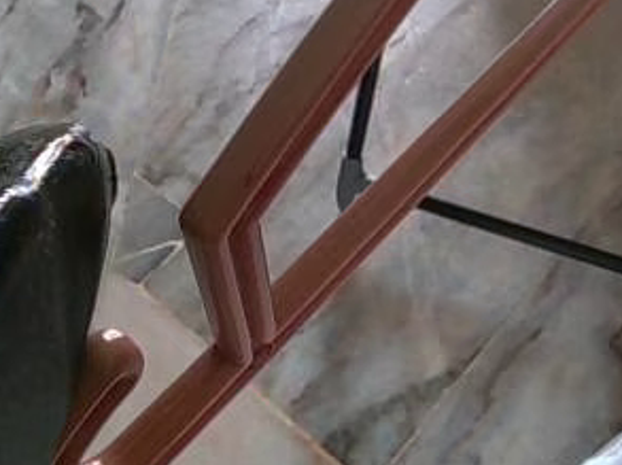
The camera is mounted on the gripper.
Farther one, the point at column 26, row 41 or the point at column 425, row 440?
The point at column 26, row 41, it's more distant.

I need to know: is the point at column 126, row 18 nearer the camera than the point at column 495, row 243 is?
No.

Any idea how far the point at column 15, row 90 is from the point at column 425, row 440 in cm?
About 61.5 cm apart.

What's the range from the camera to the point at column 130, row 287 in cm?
88.9 cm from the camera.

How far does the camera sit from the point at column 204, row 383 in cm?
11.1 cm.

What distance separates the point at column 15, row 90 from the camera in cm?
That's 102.2 cm.

